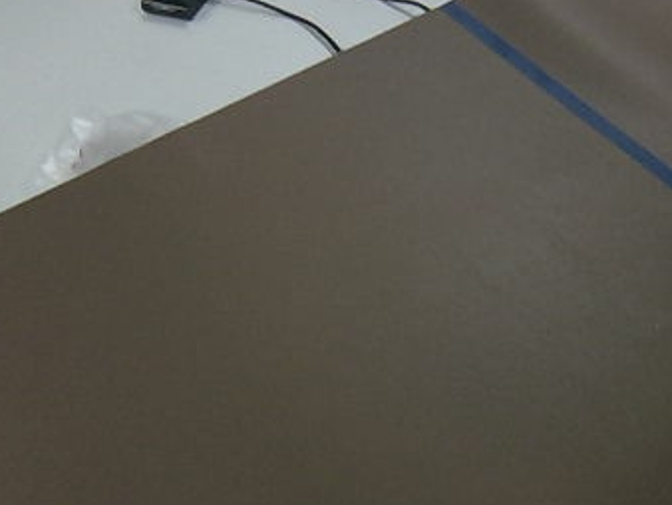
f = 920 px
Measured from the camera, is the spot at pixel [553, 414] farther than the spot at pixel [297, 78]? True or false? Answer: False.
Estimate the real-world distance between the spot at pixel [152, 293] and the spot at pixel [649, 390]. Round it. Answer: The straight-line distance between the spot at pixel [152, 293] and the spot at pixel [649, 390] is 10 inches.
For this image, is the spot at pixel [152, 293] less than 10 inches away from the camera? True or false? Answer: False.
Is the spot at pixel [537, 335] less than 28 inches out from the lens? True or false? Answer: True.
